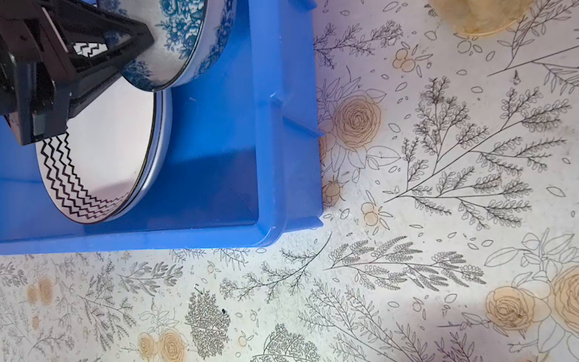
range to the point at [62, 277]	47.5 centimetres.
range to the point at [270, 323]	29.9 centimetres.
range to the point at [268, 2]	20.2 centimetres.
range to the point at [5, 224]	37.4 centimetres.
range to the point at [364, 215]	26.4 centimetres.
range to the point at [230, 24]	24.4 centimetres.
